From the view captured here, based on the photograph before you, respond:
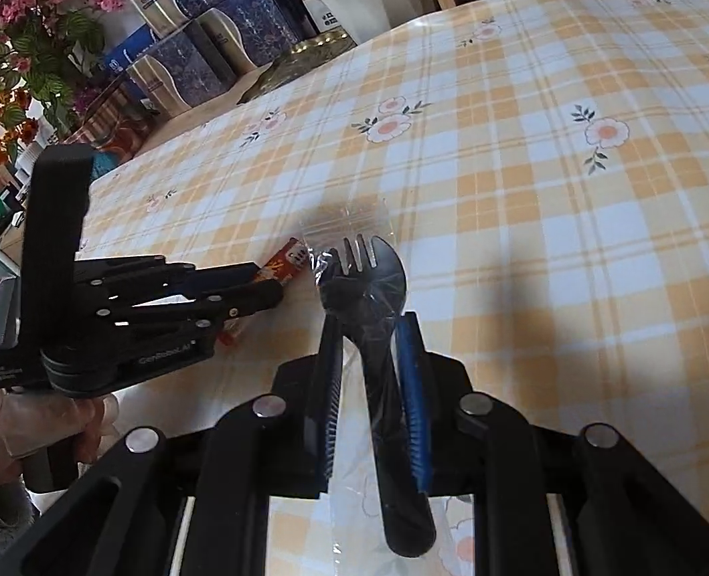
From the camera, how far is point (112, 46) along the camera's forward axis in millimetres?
879

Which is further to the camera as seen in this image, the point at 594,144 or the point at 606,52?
the point at 606,52

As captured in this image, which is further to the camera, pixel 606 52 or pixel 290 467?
pixel 606 52

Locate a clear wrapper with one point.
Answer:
[365, 280]

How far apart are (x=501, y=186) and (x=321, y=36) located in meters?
0.60

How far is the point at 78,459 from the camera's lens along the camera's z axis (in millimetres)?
191

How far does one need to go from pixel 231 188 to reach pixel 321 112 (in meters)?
0.12

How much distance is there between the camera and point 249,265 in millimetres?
270

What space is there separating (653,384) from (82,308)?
0.26m

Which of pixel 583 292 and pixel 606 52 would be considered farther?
pixel 606 52

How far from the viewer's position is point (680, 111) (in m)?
0.19

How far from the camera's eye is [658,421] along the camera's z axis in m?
0.12

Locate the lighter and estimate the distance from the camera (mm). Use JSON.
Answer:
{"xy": [286, 260], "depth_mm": 262}

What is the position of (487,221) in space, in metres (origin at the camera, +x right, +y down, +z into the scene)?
(0.075, -0.036, 0.222)

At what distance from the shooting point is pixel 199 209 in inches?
15.37

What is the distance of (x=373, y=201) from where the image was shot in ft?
0.91

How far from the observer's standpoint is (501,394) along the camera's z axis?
0.542 ft

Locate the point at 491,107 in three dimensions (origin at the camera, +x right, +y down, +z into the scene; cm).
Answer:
(10.5, -13.5, 27.9)
